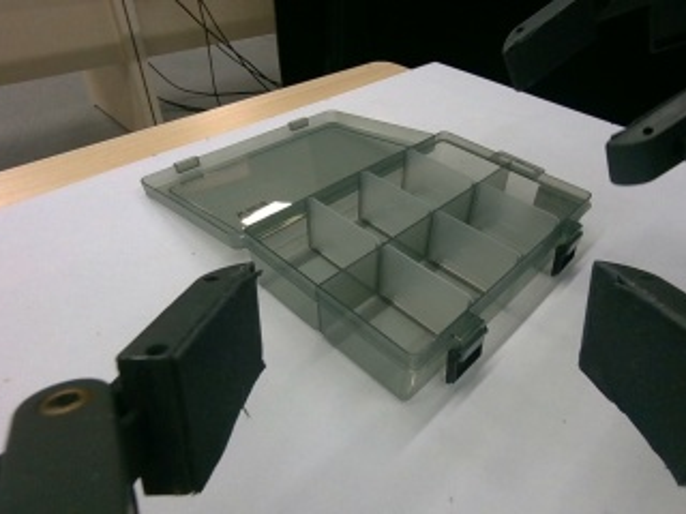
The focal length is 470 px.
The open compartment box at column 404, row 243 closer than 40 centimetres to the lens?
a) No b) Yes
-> b
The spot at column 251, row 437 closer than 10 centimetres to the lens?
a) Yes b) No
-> b
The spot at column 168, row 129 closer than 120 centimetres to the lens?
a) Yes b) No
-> a
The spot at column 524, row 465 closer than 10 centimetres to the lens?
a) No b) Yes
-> a
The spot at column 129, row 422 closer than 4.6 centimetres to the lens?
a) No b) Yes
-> a
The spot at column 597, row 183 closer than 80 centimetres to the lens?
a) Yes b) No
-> a
